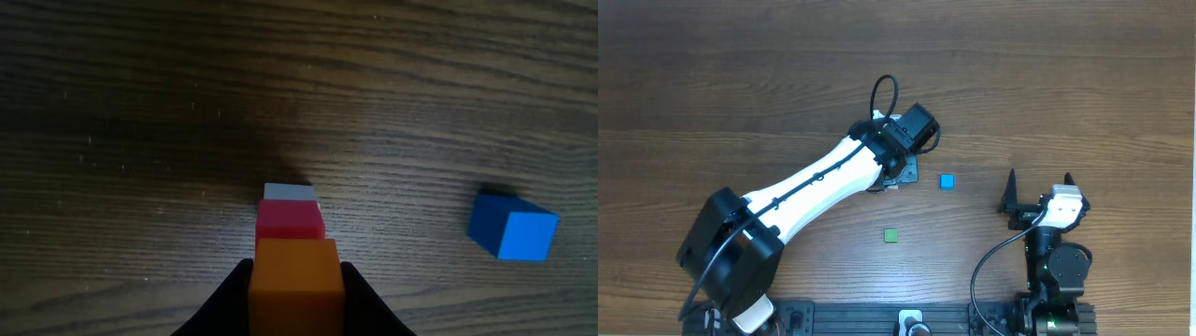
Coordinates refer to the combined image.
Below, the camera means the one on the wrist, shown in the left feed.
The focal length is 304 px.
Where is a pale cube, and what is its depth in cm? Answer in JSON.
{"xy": [290, 192], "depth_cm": 15.2}
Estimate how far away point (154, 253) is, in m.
0.166
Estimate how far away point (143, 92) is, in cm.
14.6
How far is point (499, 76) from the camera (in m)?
0.155
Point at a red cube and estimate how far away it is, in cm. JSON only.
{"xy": [290, 222], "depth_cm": 11.5}
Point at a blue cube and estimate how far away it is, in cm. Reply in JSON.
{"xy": [514, 227], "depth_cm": 14.7}
